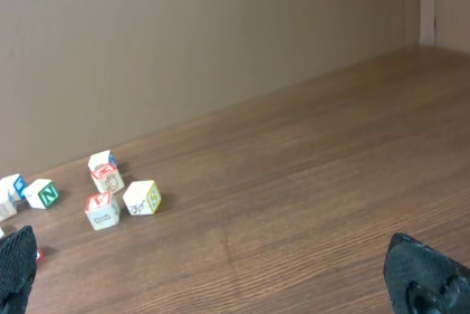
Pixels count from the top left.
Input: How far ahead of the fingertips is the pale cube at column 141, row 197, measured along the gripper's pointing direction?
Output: 27.5 cm.
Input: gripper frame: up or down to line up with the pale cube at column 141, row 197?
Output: Down.
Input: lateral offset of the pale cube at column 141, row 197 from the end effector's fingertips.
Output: 8.3 cm to the left.
